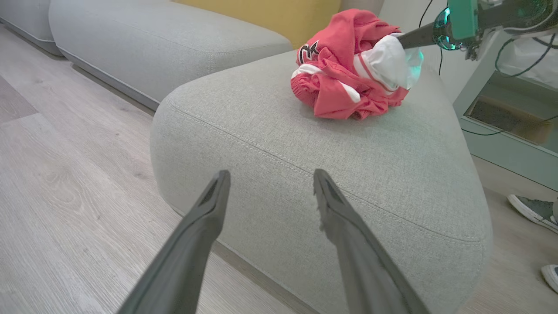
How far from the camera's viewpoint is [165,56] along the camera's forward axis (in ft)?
2.212

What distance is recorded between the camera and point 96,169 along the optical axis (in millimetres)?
626

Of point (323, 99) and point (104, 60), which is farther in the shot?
point (104, 60)

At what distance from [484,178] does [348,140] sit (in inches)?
43.36

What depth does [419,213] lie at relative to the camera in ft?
0.813

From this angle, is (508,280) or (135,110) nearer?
(508,280)

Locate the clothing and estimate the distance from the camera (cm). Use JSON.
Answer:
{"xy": [344, 82], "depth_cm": 29.1}

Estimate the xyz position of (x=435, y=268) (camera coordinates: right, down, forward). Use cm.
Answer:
(18.3, 13.7, 23.6)

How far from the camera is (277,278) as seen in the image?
13.87 inches

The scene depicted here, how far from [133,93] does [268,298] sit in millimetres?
892

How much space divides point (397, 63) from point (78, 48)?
1.342m

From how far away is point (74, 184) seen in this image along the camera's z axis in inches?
22.54

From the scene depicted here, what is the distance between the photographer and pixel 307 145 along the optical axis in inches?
11.59

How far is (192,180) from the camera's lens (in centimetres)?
35.4

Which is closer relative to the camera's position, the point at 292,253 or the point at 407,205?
the point at 407,205

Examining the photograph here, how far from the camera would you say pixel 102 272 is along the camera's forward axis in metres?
0.422

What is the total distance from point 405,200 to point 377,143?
9.0cm

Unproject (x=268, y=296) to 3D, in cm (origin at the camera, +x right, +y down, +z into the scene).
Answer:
(-1.8, 31.3, 44.5)

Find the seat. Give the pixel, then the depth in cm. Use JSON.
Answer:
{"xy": [392, 165], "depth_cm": 28.5}
